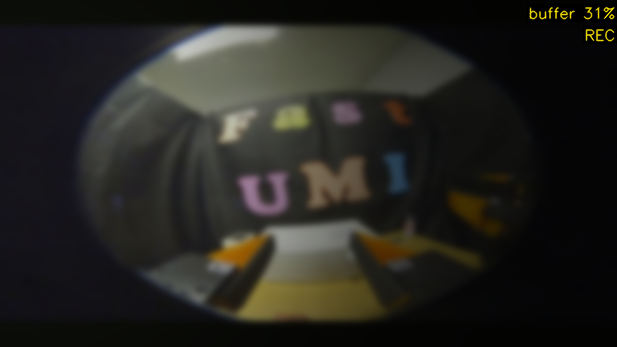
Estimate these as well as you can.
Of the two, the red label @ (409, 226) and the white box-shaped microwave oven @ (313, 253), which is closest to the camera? The white box-shaped microwave oven.
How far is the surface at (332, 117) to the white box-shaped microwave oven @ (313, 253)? 80.9 centimetres.
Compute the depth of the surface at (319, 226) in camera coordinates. 65.8 centimetres.
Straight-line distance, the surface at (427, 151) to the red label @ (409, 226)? 57.5 centimetres.
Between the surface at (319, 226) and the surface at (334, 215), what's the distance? 17.9 centimetres.
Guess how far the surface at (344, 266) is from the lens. 38.6 centimetres.
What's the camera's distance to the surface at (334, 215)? 81.0 centimetres.
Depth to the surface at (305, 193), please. 81.3 centimetres.
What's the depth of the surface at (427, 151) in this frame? 78.8 centimetres.
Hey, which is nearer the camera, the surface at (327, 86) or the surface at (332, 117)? The surface at (332, 117).
